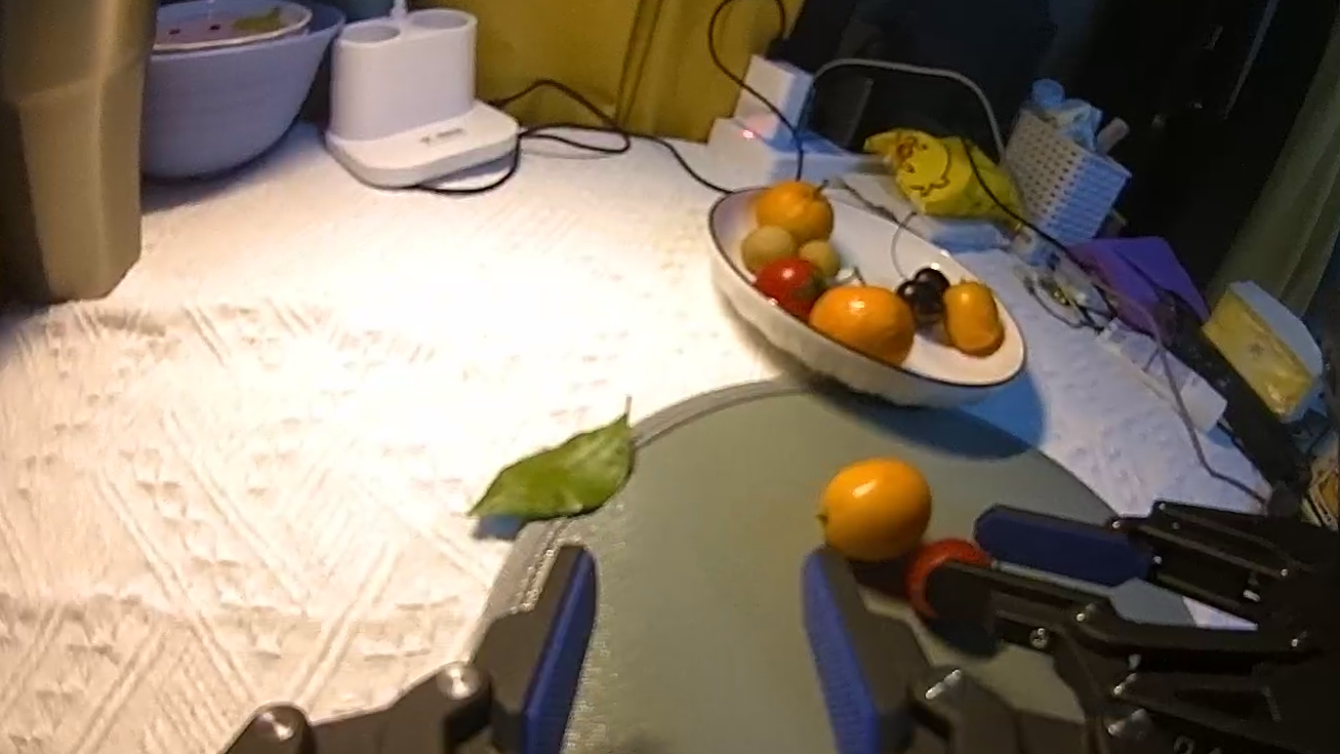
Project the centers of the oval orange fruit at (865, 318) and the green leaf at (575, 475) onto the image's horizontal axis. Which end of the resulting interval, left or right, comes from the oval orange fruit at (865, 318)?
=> right
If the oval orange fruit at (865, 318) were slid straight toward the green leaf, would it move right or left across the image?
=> left
